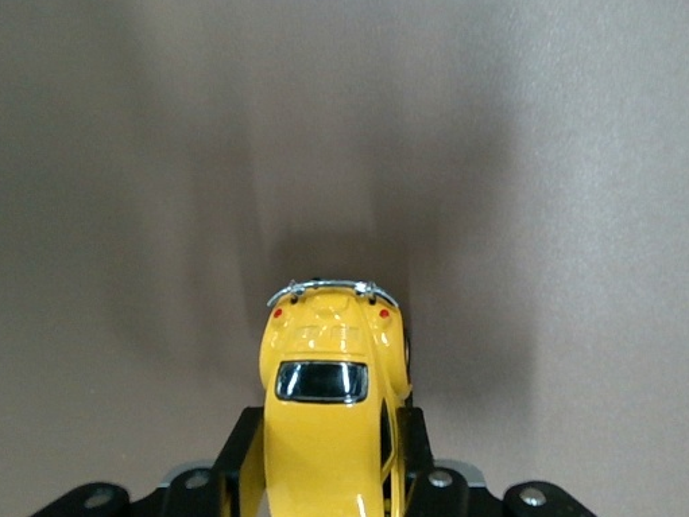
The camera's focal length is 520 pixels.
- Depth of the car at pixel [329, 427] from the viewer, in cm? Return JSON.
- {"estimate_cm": 14.2}
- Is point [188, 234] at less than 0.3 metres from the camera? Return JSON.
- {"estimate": true}
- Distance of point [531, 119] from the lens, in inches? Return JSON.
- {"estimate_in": 5.7}
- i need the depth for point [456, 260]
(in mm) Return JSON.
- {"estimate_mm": 160}
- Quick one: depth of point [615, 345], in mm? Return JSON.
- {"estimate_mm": 158}
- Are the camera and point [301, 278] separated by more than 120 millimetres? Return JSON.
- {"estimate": true}
